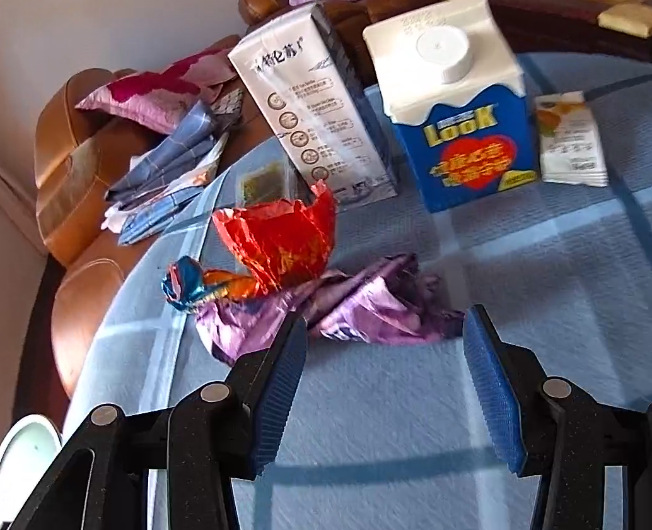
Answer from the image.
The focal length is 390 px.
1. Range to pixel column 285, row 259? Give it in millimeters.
201 mm.
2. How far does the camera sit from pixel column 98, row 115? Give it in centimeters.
121.6 cm.
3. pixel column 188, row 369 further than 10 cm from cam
Yep.
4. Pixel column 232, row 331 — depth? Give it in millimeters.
199 mm.
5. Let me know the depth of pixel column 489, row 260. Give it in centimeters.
18.7 cm.
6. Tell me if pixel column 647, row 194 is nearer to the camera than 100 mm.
Nope.
